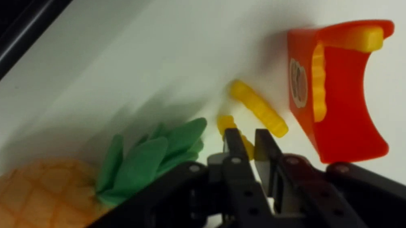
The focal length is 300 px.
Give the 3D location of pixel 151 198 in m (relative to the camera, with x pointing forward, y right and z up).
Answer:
(0.102, -0.018, -0.029)

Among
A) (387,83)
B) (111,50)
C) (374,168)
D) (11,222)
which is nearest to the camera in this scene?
(11,222)

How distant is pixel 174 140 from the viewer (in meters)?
0.194

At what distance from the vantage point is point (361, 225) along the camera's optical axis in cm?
8.4

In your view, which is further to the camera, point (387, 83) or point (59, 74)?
point (387, 83)

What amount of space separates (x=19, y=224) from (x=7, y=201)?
0.017m

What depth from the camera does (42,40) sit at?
197 millimetres

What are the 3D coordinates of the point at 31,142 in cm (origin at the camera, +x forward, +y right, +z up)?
(21.9, -13.0, -2.2)

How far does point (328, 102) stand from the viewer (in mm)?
183

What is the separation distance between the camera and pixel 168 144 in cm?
19.1

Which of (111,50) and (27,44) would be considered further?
(111,50)

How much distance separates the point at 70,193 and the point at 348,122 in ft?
0.553

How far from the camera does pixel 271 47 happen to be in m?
0.211

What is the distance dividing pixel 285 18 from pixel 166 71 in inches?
3.54

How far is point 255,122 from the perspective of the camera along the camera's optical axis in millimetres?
229

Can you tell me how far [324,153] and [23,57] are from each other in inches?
8.00

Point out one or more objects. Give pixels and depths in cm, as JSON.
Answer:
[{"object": "box", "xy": [350, 116], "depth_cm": 17.8}]

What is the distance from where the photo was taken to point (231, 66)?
0.213 meters
